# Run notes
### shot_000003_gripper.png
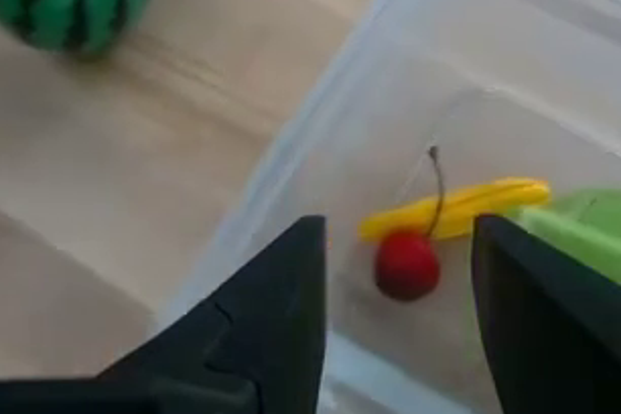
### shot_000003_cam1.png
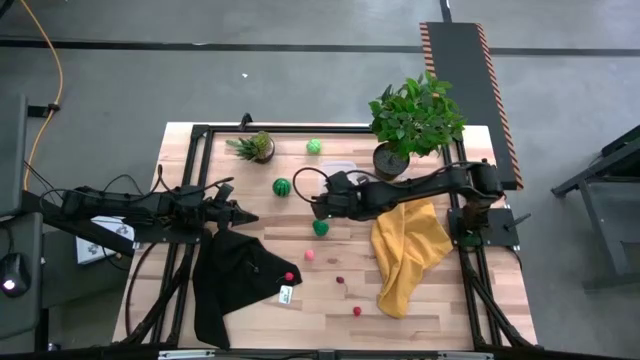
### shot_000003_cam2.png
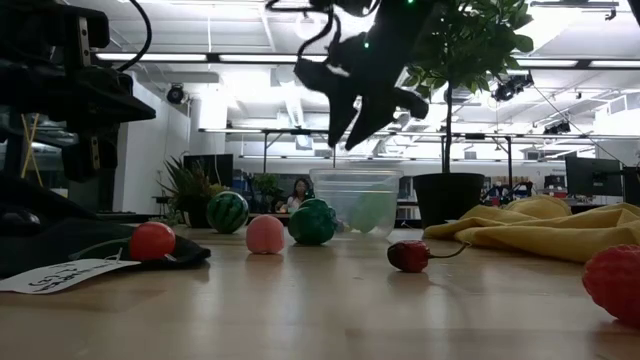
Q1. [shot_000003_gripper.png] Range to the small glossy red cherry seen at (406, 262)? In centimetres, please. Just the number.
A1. 21.9

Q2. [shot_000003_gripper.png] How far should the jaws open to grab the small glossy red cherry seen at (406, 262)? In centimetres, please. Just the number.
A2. 2.2

